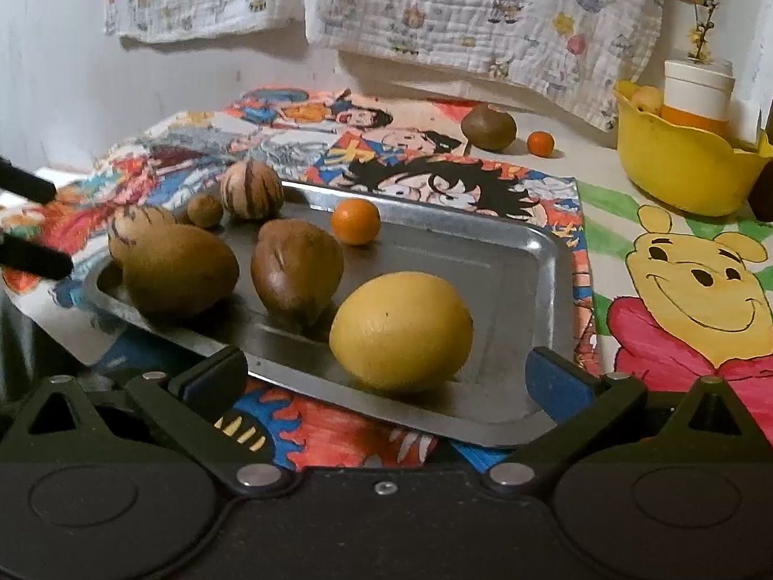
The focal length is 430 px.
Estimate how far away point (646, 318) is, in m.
0.25
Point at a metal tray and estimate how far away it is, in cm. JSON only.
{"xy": [507, 269], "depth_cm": 29.3}
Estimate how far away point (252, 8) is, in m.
0.56
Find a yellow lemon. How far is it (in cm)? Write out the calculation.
Pixel: (402, 332)
Endpoints: (330, 332), (472, 332)
Size in pixels = 472 - 330 = 142 px
Physical size ~ 6.2 cm
Distance from the camera = focal length * physical size / size in pixels = 430 * 6.2 / 142 = 18.8 cm
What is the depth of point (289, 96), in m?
0.63
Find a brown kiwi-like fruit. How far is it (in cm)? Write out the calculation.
Pixel: (488, 128)
Endpoints: (463, 118), (515, 139)
Size in pixels = sqrt((515 - 463)**2 + (139 - 118)**2) = 56 px
Physical size ~ 6.6 cm
Distance from the camera = focal length * physical size / size in pixels = 430 * 6.6 / 56 = 50.7 cm
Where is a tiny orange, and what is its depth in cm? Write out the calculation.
Pixel: (353, 220)
Endpoints: (330, 221), (380, 221)
Size in pixels = 380 - 330 = 50 px
Physical size ~ 3.5 cm
Distance from the camera = focal length * physical size / size in pixels = 430 * 3.5 / 50 = 30.1 cm
